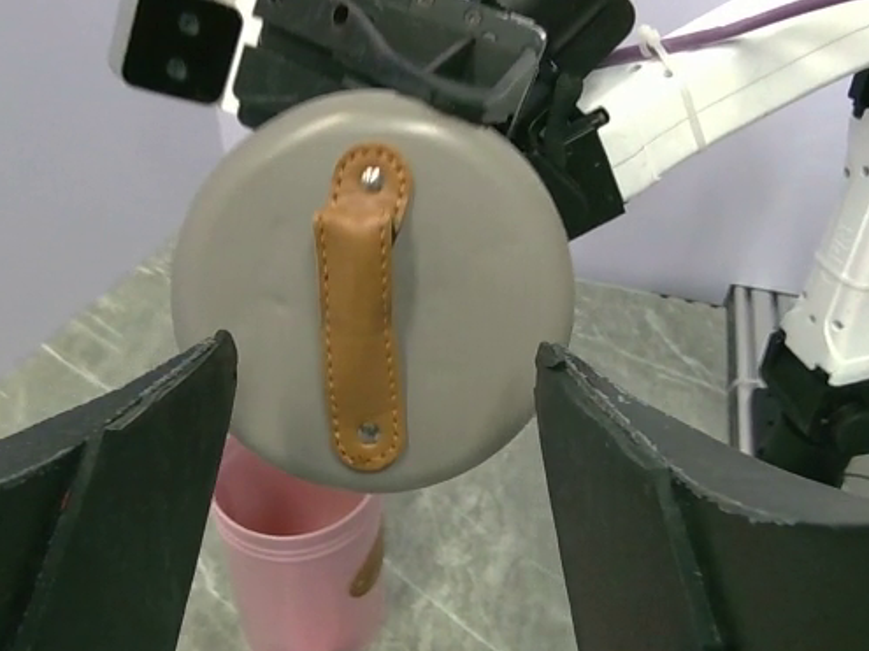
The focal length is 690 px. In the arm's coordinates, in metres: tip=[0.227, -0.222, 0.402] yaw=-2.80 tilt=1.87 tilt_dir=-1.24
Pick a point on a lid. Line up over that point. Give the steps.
Lid: pixel (374, 244)
Going straight down, the gripper lands at: (389, 472)
Gap right in the picture ≈ -0.002 m
Gap up in the picture ≈ 0.019 m
Picture right, in the arm's axes = (cos(yaw), sin(yaw)) = (cos(-2.80), sin(-2.80)) = (-0.942, -0.335)
Picture up, in the arm's axes = (-sin(yaw), cos(yaw)) = (0.335, -0.942)
Move = gap right · picture right + gap up · picture up = -0.002 · (-0.942, -0.335) + 0.019 · (0.335, -0.942) = (0.008, -0.017) m
New position = tip + move = (0.227, -0.222) + (0.008, -0.017) = (0.235, -0.239) m
Length of the move = √(0.008² + (-0.017)²) = 0.019 m
Lined up already (within 0.02 m)? 0.019 < 0.02, so yes
